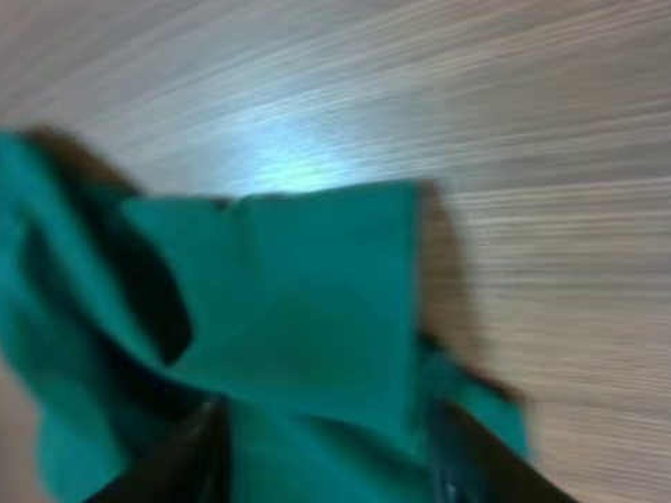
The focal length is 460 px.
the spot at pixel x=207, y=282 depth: 291 mm
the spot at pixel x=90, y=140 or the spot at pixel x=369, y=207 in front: the spot at pixel x=369, y=207
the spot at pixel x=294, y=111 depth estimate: 254 mm
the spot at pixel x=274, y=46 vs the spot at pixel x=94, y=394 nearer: the spot at pixel x=274, y=46
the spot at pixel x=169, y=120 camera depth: 308 mm
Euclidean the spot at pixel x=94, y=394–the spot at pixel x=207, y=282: 142 mm
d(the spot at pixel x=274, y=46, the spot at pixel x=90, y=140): 192 mm
